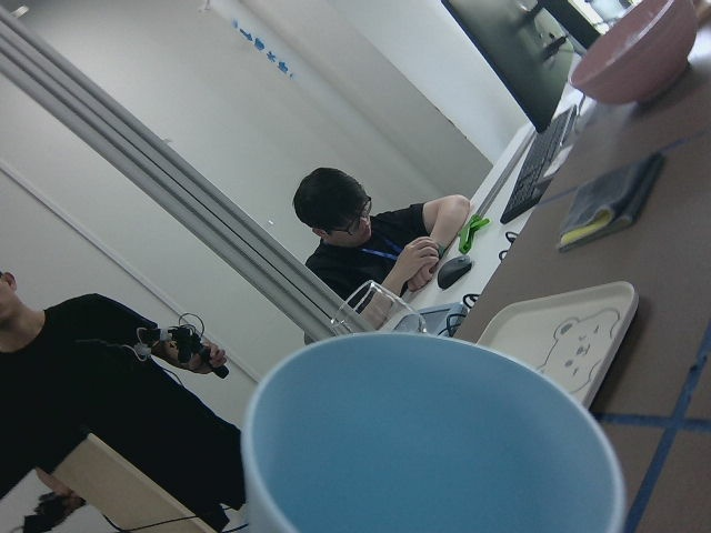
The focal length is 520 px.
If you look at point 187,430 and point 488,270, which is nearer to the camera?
point 488,270

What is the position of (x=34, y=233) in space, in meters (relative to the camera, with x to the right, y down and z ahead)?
(-1.421, -0.159, 2.281)

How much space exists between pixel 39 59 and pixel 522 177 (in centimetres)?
106.4

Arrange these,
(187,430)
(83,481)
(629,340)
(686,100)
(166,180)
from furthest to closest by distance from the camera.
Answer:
(187,430)
(83,481)
(686,100)
(166,180)
(629,340)

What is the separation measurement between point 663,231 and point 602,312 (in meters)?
0.113

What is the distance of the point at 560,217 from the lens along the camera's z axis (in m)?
0.781

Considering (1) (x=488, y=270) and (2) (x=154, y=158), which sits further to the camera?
(1) (x=488, y=270)

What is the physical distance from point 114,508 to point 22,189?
1.785m

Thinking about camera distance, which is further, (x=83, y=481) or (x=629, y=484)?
(x=83, y=481)

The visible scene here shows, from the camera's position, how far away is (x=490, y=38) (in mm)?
1014

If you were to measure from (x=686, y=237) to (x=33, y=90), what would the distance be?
77.6 cm

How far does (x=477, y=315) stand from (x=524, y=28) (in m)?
0.732

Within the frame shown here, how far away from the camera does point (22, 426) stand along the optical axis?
1.047 metres

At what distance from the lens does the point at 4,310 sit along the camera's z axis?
1.447m

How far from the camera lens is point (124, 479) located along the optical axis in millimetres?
1100

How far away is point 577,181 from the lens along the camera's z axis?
830 mm

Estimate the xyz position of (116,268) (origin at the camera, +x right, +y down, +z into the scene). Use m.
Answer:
(-1.104, -0.006, 2.376)

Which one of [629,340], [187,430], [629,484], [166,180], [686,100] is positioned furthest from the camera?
[187,430]

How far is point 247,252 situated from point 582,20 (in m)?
0.914

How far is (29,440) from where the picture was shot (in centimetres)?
104.7

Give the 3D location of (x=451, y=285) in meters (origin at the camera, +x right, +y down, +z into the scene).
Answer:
(0.236, 0.040, 1.277)

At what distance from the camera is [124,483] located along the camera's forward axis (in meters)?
1.098

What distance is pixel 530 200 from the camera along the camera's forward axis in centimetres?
117.6
